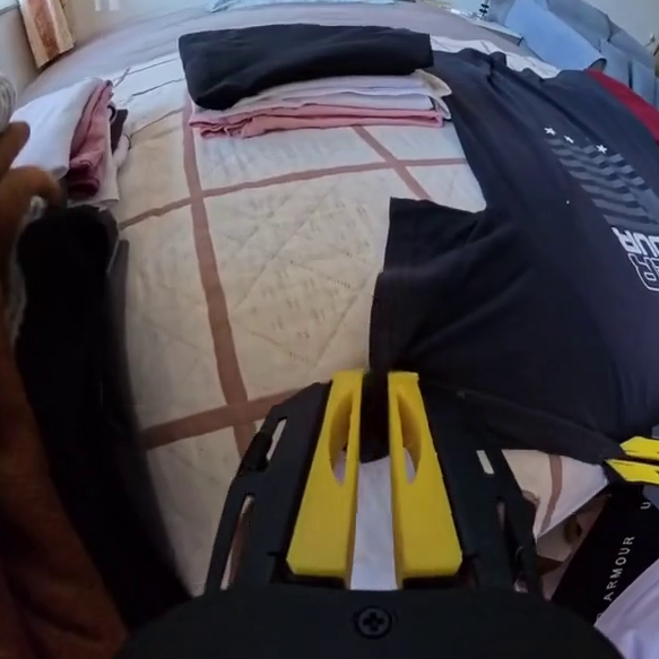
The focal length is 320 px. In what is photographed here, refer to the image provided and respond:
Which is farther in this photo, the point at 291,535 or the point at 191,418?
the point at 191,418

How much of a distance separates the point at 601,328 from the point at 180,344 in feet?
1.032

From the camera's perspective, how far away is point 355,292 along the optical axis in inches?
7.98

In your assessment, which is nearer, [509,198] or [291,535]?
[291,535]

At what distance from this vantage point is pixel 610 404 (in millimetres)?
172

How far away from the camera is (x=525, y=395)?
7.00 inches

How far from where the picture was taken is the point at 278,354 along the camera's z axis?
183mm

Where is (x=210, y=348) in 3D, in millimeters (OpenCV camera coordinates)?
(-71, 10, 185)

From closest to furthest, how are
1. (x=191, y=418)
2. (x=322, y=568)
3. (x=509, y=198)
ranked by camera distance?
(x=322, y=568), (x=191, y=418), (x=509, y=198)

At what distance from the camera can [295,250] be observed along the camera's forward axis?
21.9 cm

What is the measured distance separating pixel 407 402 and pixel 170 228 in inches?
9.02

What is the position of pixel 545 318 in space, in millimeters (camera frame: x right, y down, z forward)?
(155, -13, 198)

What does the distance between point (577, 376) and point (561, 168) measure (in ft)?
0.951

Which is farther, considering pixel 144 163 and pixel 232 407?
pixel 144 163

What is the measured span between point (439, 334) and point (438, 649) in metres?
0.172

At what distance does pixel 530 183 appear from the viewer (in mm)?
274

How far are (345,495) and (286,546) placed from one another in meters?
0.019

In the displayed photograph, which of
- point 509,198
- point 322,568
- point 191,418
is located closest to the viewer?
point 322,568

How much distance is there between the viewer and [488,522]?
0.059m

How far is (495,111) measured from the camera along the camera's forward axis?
346 millimetres

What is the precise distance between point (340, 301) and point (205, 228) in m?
0.123

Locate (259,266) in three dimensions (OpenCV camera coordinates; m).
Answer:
(-0.047, -0.043, 0.213)

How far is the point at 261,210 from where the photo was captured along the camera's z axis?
23.9 centimetres
